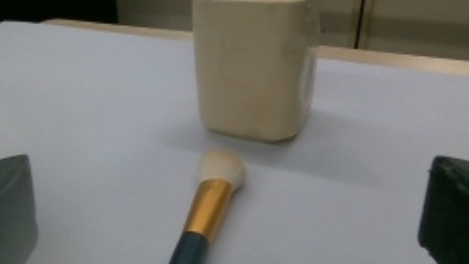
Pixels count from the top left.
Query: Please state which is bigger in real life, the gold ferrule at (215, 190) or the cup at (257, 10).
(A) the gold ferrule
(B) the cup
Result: (B) the cup
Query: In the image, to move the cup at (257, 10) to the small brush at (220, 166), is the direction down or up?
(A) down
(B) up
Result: (A) down
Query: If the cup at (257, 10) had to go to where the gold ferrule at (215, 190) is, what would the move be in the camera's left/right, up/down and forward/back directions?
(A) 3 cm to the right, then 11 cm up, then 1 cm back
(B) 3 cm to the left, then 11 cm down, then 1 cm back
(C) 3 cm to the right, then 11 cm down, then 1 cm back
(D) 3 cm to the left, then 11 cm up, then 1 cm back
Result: (B) 3 cm to the left, then 11 cm down, then 1 cm back
